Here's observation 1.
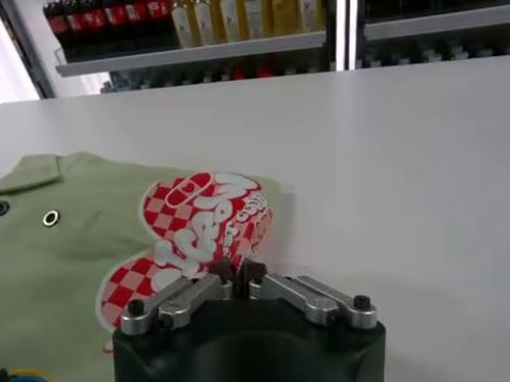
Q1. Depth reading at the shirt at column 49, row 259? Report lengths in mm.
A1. around 236 millimeters

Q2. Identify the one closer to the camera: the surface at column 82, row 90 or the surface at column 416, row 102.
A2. the surface at column 416, row 102

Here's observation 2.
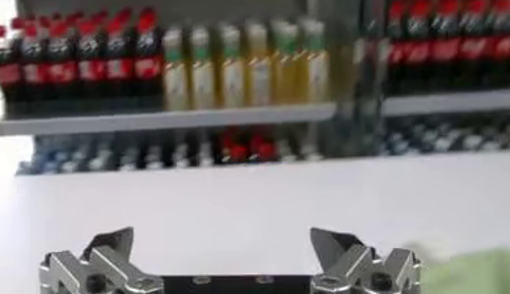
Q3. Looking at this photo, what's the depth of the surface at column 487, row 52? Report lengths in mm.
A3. around 1174 millimeters

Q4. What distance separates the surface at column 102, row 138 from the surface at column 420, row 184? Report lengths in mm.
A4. around 997 millimeters

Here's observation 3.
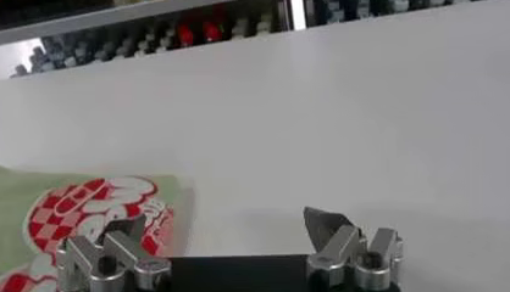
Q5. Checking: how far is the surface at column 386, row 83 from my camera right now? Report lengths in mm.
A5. around 391 millimeters

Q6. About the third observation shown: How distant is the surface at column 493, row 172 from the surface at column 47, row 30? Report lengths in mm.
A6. around 1157 millimeters

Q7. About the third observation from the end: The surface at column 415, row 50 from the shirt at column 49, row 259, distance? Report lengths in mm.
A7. around 1193 millimeters

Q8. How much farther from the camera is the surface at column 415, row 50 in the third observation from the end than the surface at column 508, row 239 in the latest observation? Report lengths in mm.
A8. 865 millimeters

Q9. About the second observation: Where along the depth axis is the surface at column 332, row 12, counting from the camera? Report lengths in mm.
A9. around 1112 millimeters

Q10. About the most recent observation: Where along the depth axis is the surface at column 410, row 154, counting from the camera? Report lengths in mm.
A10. around 314 millimeters

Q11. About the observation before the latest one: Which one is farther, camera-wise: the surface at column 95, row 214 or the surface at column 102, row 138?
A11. the surface at column 102, row 138

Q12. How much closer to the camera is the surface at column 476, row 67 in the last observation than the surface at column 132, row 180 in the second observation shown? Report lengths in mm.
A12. 162 millimeters

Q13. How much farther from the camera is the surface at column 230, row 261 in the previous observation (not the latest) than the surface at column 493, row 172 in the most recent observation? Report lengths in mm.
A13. 110 millimeters

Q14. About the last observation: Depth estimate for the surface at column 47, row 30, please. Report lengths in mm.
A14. around 1094 millimeters

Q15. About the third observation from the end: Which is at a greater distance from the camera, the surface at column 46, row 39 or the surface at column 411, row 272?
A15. the surface at column 46, row 39

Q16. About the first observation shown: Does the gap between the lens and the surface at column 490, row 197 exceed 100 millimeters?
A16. yes

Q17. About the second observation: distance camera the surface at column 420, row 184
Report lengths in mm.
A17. around 543 millimeters

